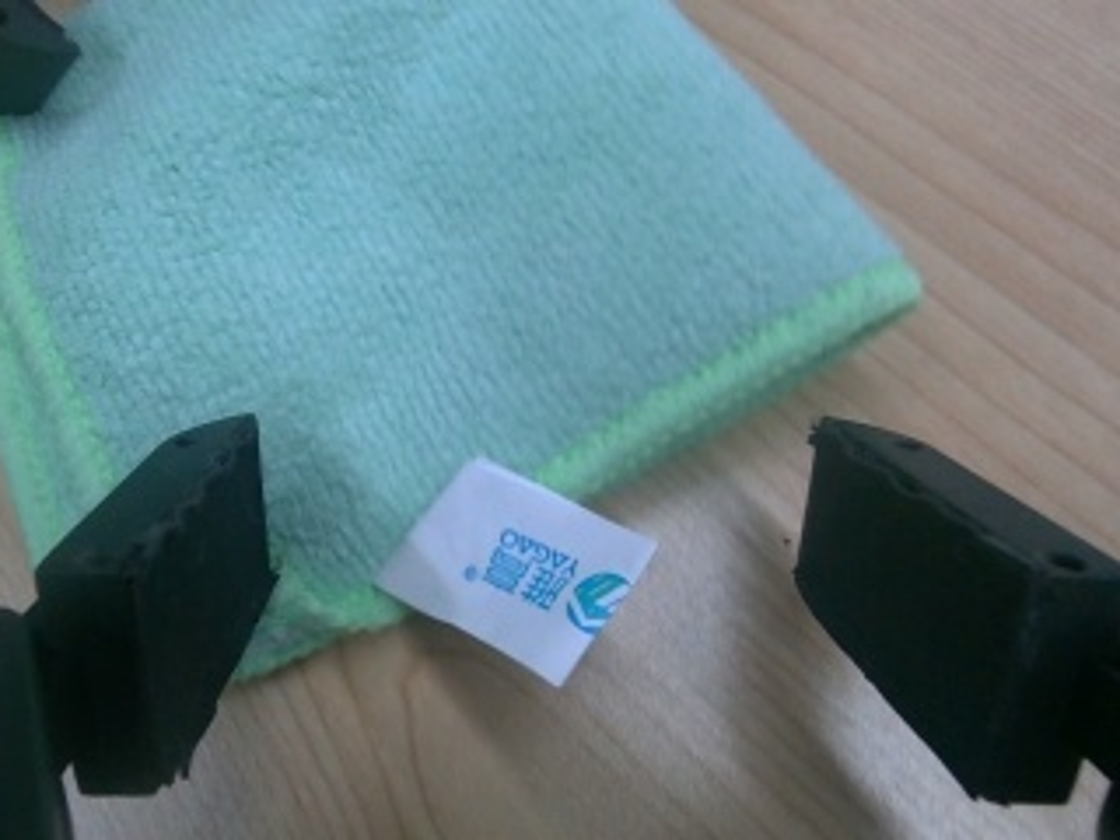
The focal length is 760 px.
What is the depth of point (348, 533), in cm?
10.0
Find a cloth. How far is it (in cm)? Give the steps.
Position in the image: (449, 232)
Opposite edges: (2, 453), (702, 42)
Span in pixels = √((702 - 2)² + (453 - 42)²) = 812 px
Actual span ≈ 12.7 cm
Distance = focal length · actual span / span in pixels = 760 · 12.7 / 812 = 11.9 cm
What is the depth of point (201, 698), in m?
0.07
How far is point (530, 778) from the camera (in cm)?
9.9
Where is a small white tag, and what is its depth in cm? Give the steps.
Position in the image: (516, 568)
Opposite edges: (427, 515), (611, 616)
Span in pixels = √((611 - 427)² + (616 - 515)²) = 210 px
Actual span ≈ 2.8 cm
Distance = focal length · actual span / span in pixels = 760 · 2.8 / 210 = 10.1 cm
